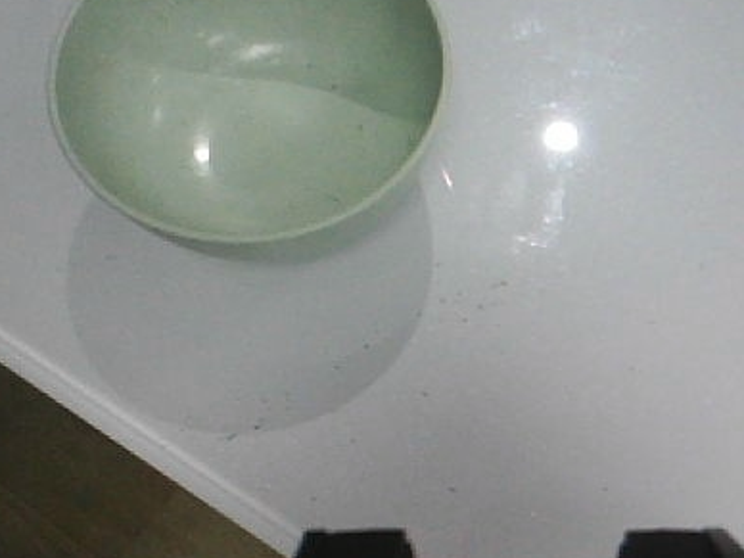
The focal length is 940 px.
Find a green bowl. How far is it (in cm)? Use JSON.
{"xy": [248, 71], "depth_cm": 37.1}
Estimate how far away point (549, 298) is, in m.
0.360
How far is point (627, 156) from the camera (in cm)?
38.3
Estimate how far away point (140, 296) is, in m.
0.355
